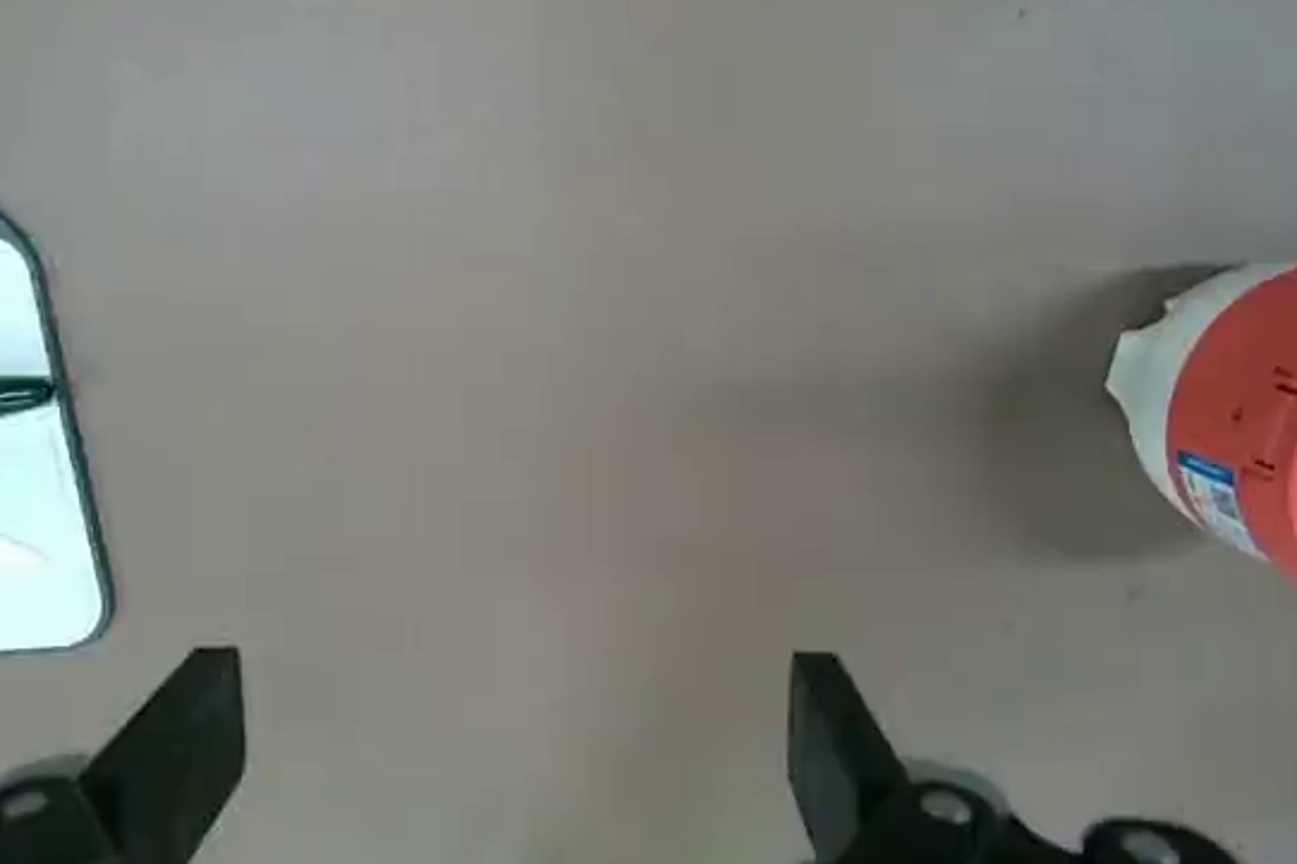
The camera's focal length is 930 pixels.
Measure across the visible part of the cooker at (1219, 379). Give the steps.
Real size ≈ 15.3 cm
Edges: (1219, 274), (1219, 539)
Size in pixels = 539 − 274 = 265 px
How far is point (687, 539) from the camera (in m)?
0.650
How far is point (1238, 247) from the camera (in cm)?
58.7
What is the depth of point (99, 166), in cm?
61.7
